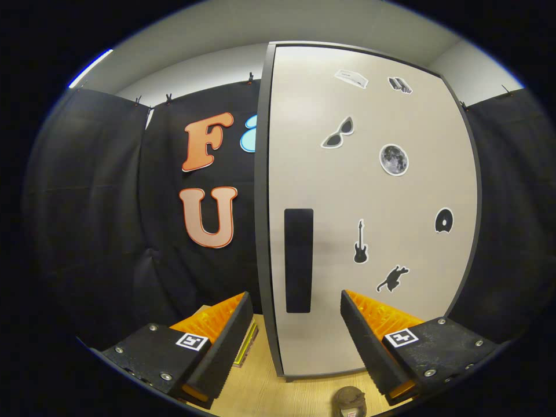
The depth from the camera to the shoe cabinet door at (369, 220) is 25.1 cm.
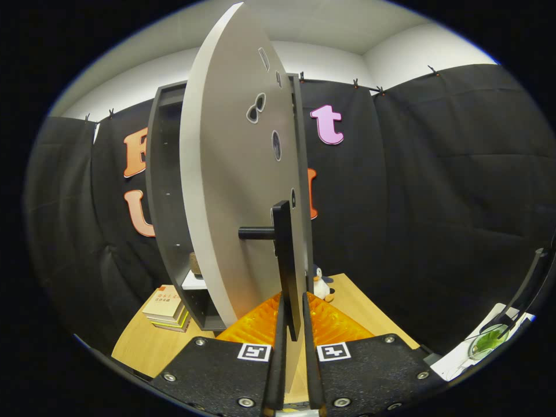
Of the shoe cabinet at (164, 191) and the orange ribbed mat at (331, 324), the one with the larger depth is the shoe cabinet.
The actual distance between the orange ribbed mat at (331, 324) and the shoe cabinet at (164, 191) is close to 36.1 cm.
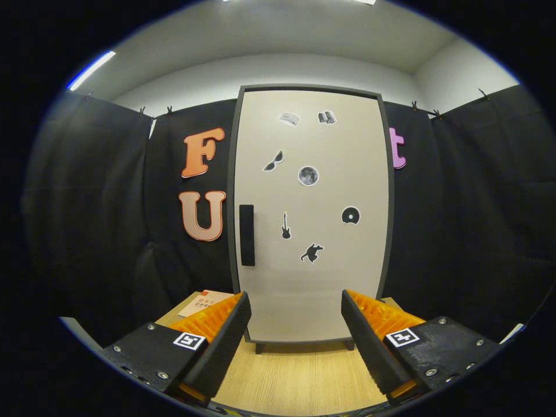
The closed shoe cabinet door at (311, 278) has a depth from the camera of 37.5 cm.
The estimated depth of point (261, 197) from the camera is 36.9 cm.
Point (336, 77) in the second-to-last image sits 75.6 cm from the camera.
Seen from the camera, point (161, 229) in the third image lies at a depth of 90.5 cm.
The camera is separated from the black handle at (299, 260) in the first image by 26.7 cm.
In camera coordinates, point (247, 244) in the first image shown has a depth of 78.3 cm.
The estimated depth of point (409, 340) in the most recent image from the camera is 5.0 cm.
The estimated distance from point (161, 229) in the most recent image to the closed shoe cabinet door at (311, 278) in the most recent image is 89.5 cm.
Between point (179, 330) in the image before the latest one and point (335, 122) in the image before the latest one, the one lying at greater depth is point (335, 122) in the image before the latest one.
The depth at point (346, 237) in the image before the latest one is 83.3 cm.
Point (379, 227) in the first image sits 25.0 cm from the camera.
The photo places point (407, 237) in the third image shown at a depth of 79.6 cm.
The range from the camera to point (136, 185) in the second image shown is 63.0 cm.
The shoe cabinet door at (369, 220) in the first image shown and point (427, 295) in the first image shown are 22.9 cm apart.
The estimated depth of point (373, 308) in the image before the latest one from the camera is 39.2 cm.
